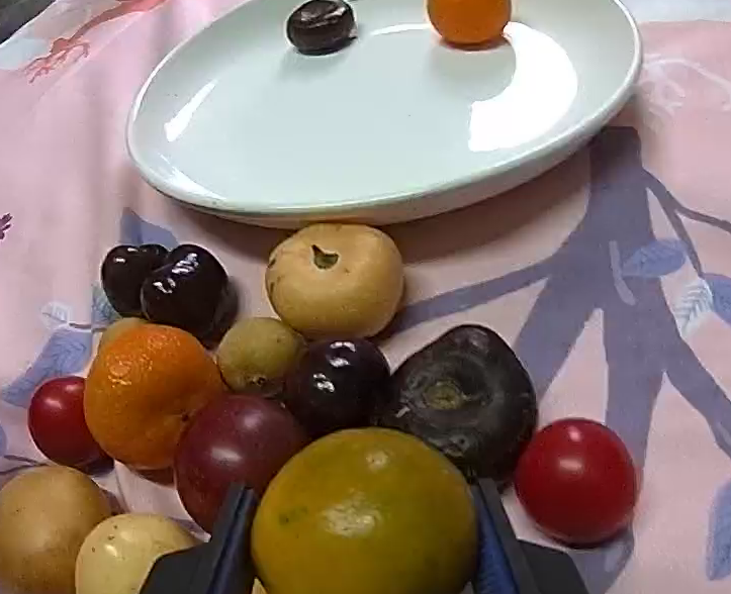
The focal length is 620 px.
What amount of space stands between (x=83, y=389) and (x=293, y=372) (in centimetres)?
7.5

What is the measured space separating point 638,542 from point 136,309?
19.3 centimetres

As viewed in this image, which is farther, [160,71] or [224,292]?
[160,71]

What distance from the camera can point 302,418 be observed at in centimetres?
17.7

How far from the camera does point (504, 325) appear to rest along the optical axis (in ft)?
0.666

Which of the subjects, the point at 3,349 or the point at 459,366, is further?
the point at 3,349

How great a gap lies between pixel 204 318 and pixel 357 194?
8.3cm

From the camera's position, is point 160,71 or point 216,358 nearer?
point 216,358

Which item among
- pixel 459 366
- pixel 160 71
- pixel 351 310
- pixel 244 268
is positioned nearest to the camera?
pixel 459 366

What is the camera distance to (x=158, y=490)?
0.185 meters

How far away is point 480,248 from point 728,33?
0.221m

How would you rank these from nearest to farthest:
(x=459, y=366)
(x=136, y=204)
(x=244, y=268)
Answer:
(x=459, y=366)
(x=244, y=268)
(x=136, y=204)

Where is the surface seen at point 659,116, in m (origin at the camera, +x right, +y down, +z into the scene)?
(0.135, -0.085, 0.256)

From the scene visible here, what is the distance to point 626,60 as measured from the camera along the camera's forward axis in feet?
0.795

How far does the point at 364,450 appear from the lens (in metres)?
0.104

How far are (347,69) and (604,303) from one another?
20.5 cm

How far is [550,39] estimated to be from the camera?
0.304 m

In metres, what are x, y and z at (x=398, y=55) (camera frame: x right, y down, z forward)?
(0.018, -0.135, 0.328)

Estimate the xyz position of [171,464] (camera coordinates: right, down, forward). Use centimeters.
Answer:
(-6.0, 5.1, 18.1)

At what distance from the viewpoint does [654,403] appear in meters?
0.171

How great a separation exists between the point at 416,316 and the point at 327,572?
0.424 ft

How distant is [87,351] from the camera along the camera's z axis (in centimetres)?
23.5

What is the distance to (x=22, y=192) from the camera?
0.344 meters
